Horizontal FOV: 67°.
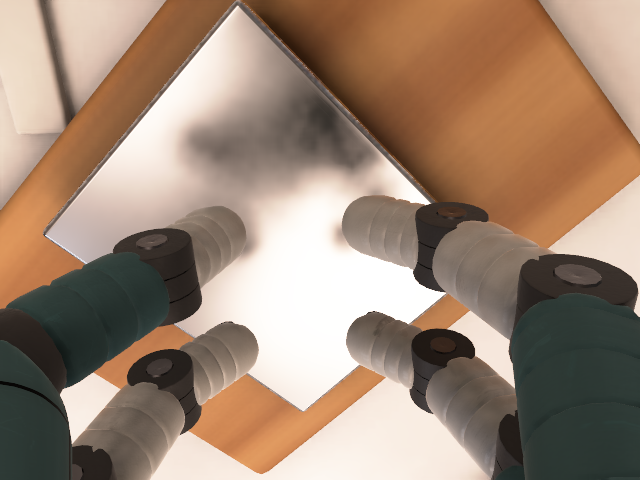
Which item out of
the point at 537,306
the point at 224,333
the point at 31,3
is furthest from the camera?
the point at 31,3

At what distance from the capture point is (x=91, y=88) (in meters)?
0.181

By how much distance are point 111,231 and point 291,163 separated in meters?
0.064

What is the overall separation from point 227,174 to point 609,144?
142mm

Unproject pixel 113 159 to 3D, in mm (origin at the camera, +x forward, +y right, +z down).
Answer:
(150, -65, -25)

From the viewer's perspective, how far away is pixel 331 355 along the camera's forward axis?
189 mm

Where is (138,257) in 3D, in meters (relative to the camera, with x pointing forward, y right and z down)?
(0.096, -0.036, 0.003)

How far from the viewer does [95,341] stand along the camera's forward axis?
0.274 feet

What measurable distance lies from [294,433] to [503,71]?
0.182 m

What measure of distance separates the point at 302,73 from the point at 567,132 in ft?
0.340

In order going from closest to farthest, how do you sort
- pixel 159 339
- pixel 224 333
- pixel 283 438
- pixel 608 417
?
1. pixel 608 417
2. pixel 224 333
3. pixel 159 339
4. pixel 283 438

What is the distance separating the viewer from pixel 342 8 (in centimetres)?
15.6

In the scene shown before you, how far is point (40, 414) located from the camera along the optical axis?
61 millimetres

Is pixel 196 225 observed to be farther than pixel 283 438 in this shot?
No

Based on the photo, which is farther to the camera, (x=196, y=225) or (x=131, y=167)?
(x=131, y=167)

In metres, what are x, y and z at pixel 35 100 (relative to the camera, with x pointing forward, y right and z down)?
(0.175, -0.104, -0.051)

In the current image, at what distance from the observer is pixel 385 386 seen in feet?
0.819

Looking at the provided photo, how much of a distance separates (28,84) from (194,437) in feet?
0.607

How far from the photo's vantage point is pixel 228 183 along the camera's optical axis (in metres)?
0.156

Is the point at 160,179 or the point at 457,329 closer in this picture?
the point at 160,179

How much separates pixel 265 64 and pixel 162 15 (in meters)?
0.043

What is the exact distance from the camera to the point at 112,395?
24.1 cm

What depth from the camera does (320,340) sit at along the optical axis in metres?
0.186
